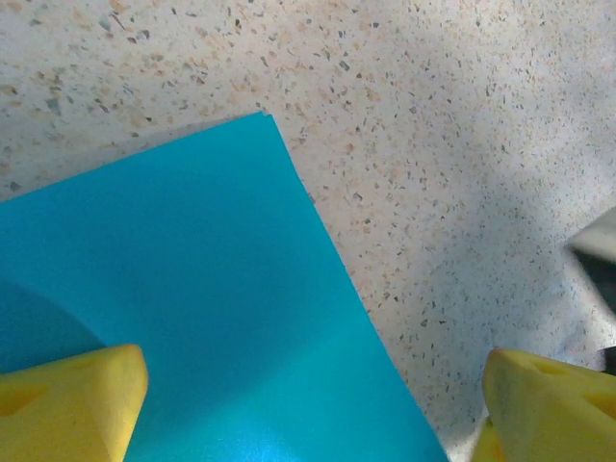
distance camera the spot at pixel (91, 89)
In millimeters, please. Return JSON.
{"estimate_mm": 100}
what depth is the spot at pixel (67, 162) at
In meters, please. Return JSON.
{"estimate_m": 0.096}
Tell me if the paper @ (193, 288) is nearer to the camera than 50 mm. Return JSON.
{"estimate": false}
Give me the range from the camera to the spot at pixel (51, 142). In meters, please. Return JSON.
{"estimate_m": 0.095}
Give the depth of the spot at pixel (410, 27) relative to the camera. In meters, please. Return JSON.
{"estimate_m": 0.170}
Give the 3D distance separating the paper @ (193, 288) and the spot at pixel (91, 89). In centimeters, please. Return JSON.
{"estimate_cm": 6.0}
